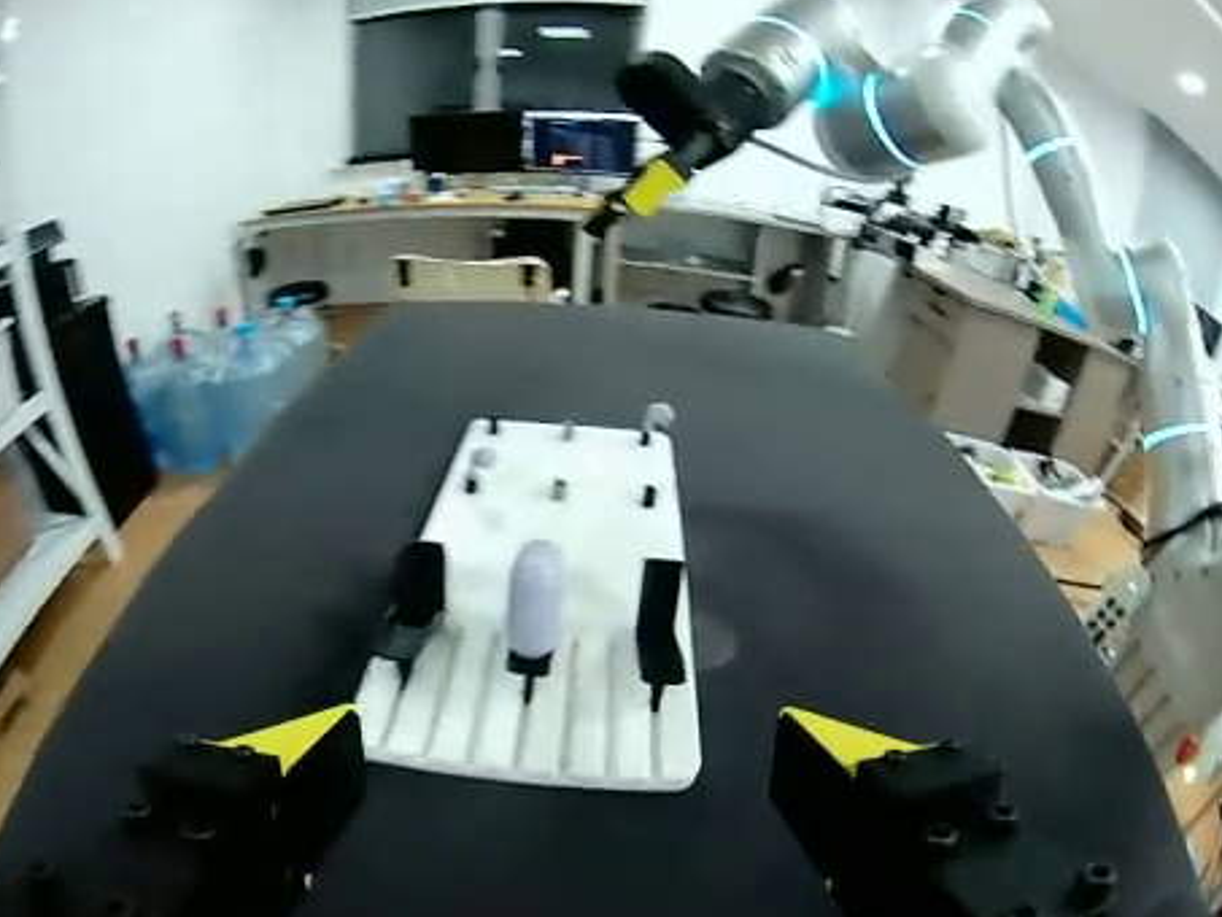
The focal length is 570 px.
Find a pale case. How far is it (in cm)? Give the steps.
Pixel: (532, 597)
Edge pixels: (531, 659), (539, 541)
Size in the image = √((539 - 531)² + (659 - 541)²) = 118 px
True size ≈ 5.3 cm
Distance from the camera = focal length × true size / size in the image = 570 × 5.3 / 118 = 25.6 cm
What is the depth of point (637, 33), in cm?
201.4
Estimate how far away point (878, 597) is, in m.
0.321
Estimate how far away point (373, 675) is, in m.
0.256
